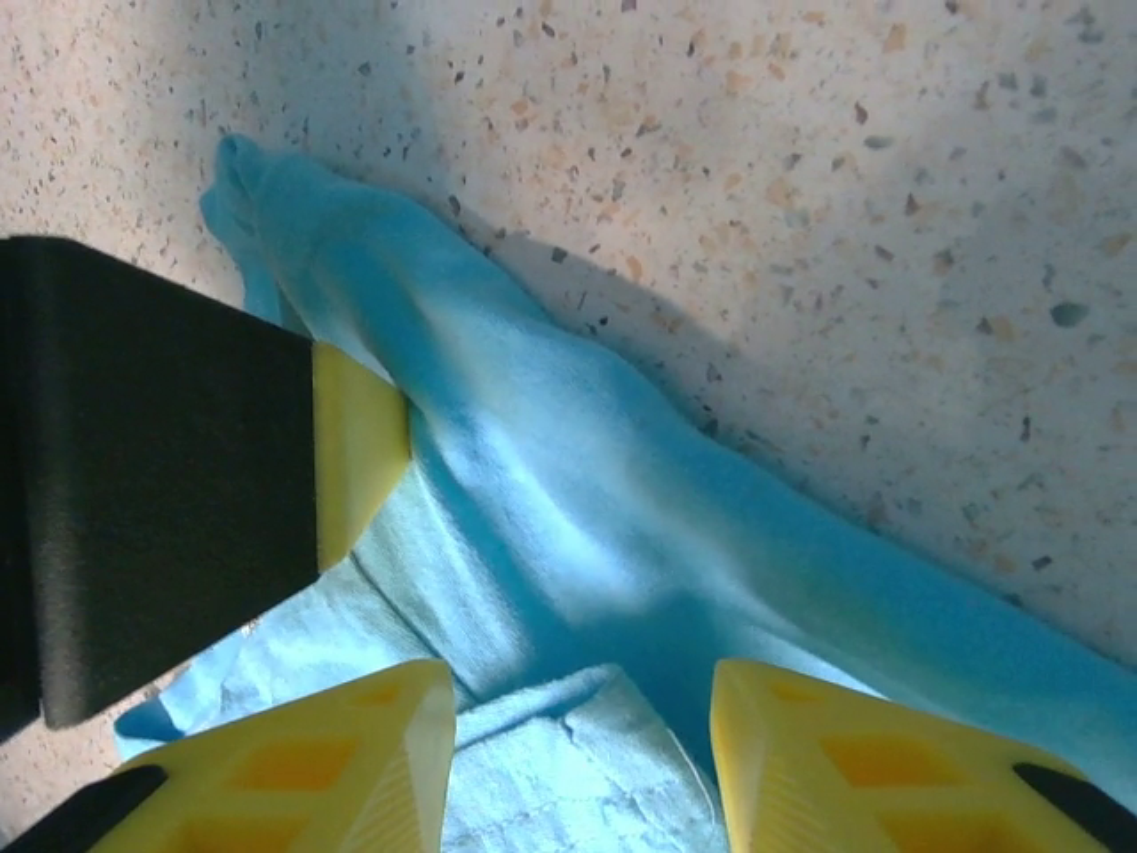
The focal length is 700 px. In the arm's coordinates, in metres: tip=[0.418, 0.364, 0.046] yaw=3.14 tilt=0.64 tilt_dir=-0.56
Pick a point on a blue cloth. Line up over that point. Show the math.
Blue cloth: pixel (565, 532)
Spot straight below the gripper: (659, 628)
Error right in the image ~ -0.017 m
Error up in the image ~ 0.014 m
Image right, in the arm's axes = (cos(yaw), sin(yaw)) = (cos(3.14), sin(3.14)) = (-1.000, 0.002)
Image up, in the arm's axes = (-sin(yaw), cos(yaw)) = (-0.002, -1.000)
Move = error right * image right + error up * image up = -0.017 * (-1.000, 0.002) + 0.014 * (-0.002, -1.000) = (0.017, -0.014) m
Target = tip + move = (0.418, 0.364) + (0.017, -0.014) = (0.435, 0.350) m
Distance to move = sqrt(0.017**2 + (-0.014)**2) = 0.022 m
Lined up already (within 0.02 m)? 0.022 >= 0.02, so no
